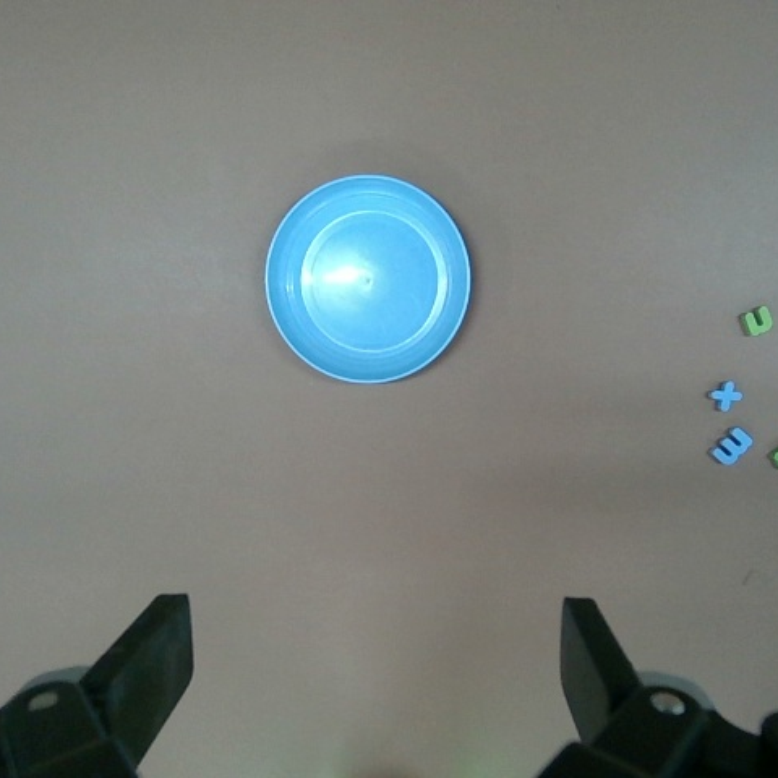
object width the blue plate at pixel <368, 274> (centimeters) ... 19.8
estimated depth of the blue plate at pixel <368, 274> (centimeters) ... 62.3
